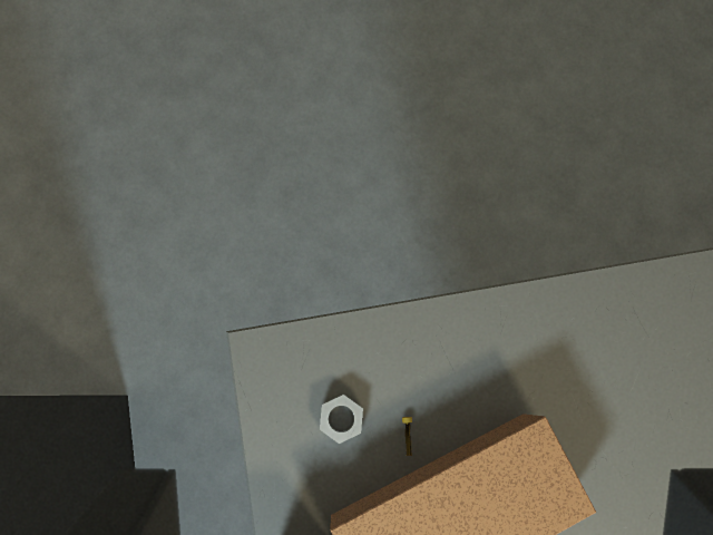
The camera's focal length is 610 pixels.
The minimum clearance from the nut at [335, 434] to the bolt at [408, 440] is 1.3 inches.
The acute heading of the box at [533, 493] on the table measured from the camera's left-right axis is 26 deg.
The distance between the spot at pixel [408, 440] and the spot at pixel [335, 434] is 2.3 inches.
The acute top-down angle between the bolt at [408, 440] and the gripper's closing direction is 88 deg.
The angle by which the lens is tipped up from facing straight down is 12 deg.
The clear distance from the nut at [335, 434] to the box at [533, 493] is 1.8 inches.
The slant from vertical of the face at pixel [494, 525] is 90 deg.
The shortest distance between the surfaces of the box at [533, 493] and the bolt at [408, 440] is 0.5 inches.
